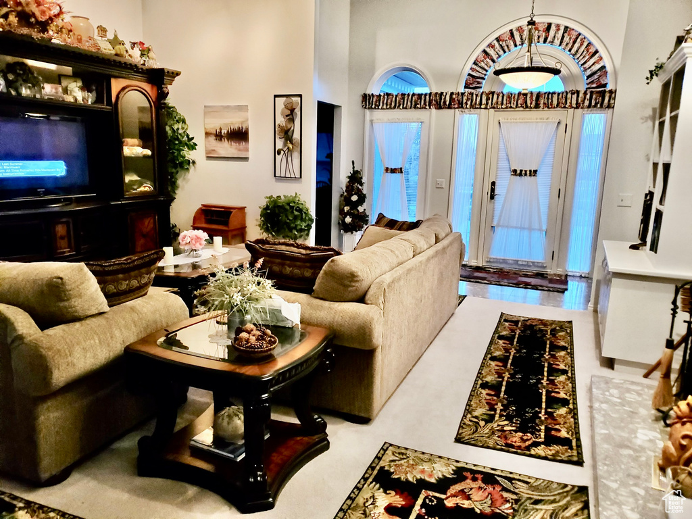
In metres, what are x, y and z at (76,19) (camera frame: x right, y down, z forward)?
(-2.79, -2.49, 5.36)

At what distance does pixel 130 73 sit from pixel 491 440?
538 centimetres

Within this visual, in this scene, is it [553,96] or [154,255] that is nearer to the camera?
[154,255]

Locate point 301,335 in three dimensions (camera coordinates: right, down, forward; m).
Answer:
(-0.22, 0.38, 2.56)

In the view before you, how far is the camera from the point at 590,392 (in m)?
3.39

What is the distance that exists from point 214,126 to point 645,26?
16.4 feet

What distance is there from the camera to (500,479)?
8.11ft

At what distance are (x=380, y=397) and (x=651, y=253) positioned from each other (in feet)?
8.20

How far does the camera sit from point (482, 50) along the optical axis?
6852 millimetres

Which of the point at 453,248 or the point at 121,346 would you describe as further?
the point at 453,248

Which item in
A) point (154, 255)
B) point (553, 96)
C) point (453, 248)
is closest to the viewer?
point (154, 255)

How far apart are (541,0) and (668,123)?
10.2 ft

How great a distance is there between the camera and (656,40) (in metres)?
4.80

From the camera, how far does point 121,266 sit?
2580 millimetres

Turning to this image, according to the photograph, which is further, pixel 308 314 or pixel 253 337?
pixel 308 314

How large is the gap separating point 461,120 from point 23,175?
5.29 m

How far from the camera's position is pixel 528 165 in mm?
6914

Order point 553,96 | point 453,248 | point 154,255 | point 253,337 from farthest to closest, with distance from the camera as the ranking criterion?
point 553,96 > point 453,248 > point 154,255 > point 253,337

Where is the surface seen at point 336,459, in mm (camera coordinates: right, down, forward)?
(-49, 1004, 2605)

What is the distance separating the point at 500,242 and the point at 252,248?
4890 millimetres

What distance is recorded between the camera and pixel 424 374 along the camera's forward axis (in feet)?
12.1

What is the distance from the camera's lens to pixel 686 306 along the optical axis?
2678 mm

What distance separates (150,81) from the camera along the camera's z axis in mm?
6129
